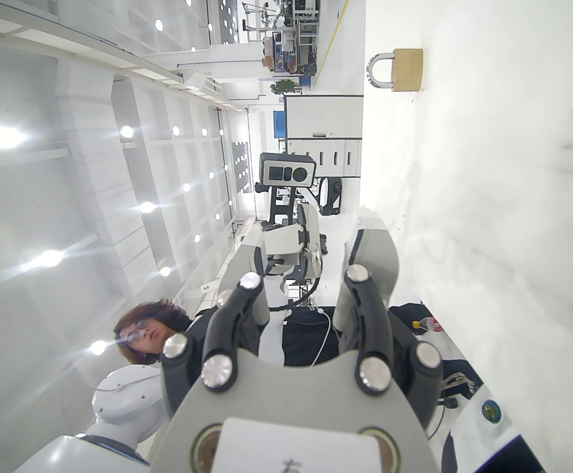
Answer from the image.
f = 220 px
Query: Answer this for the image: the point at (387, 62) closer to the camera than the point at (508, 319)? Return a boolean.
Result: false
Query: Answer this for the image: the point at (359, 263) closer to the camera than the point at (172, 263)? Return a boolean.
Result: true
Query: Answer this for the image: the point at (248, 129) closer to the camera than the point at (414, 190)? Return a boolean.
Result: false
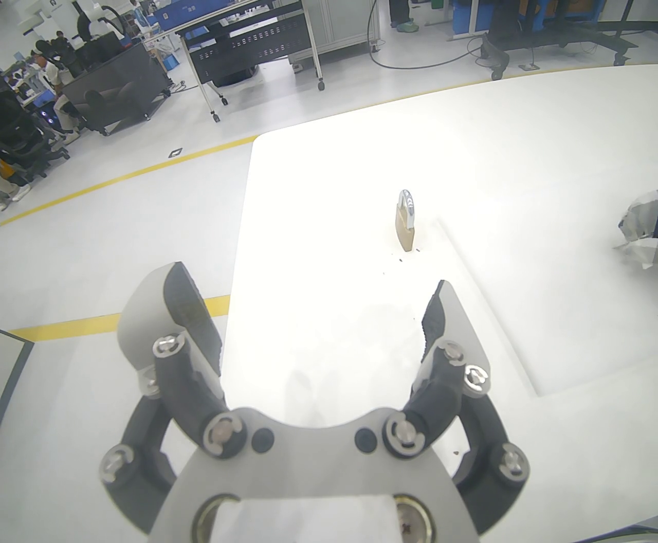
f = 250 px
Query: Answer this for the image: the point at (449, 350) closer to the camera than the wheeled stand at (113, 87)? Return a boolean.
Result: true
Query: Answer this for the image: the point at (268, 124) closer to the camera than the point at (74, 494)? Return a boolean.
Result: false
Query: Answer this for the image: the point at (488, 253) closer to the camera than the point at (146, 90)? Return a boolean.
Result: true
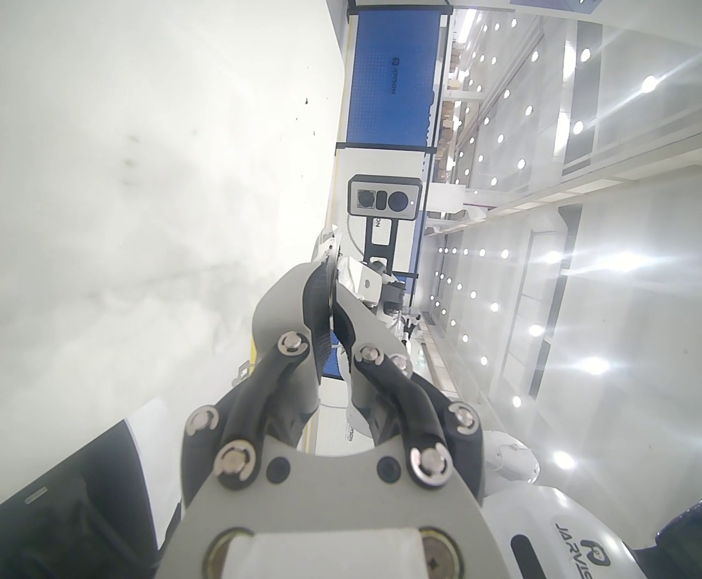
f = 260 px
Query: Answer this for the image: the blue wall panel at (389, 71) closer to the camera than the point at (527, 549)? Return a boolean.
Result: false
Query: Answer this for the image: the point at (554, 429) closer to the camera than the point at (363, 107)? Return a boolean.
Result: false
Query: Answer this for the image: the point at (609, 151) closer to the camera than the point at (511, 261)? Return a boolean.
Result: true
